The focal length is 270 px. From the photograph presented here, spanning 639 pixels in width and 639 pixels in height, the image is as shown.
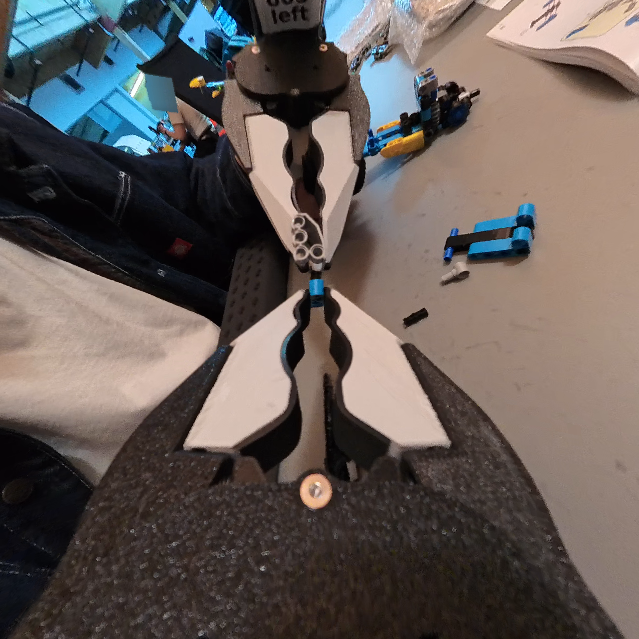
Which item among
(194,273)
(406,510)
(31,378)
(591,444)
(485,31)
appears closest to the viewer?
(406,510)

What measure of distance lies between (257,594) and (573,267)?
0.18 meters

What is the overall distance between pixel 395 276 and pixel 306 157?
107 mm

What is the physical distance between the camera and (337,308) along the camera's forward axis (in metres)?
0.12

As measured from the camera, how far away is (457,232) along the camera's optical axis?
0.18m

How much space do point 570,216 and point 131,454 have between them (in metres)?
0.22

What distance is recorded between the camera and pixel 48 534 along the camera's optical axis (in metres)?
0.20

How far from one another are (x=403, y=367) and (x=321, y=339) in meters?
0.15

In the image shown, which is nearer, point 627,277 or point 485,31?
point 627,277

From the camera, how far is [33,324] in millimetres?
247

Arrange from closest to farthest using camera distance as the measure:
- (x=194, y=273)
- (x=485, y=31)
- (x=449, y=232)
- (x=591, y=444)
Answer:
(x=591, y=444) → (x=449, y=232) → (x=485, y=31) → (x=194, y=273)

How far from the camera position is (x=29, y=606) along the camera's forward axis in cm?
16.1

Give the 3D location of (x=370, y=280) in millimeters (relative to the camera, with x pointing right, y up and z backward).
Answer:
(43, 32, -222)

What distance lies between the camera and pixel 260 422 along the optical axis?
6.9 cm

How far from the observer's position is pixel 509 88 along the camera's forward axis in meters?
0.21

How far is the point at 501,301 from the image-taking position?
0.493 feet

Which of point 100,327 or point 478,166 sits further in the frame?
point 100,327

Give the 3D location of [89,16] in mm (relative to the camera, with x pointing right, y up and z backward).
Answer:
(-3748, 4941, -4368)

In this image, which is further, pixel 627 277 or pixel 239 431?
pixel 627 277

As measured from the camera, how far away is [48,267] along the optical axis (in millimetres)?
276

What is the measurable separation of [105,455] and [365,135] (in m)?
0.35

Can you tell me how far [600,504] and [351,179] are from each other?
180 mm

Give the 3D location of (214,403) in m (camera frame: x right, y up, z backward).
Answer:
(-0.029, -0.023, -0.074)
